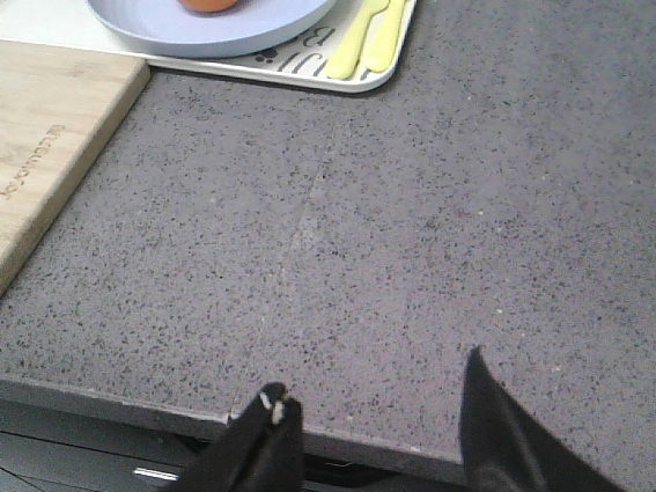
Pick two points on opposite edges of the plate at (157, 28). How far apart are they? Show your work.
Actual size ~ 15.3 cm
Opposite edges: (109, 28), (307, 28)
Size in pixels = 307 - 109 = 198 px
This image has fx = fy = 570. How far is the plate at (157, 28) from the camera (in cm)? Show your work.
Distance from the camera = focal length * actual size / size in pixels = 570 * 15.3 / 198 = 44.0 cm
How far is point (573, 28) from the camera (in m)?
0.48
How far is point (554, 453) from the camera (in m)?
0.08
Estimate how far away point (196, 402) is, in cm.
29.7
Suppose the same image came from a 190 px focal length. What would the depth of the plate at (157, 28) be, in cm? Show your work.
Distance from the camera = focal length * actual size / size in pixels = 190 * 15.3 / 198 = 14.7 cm
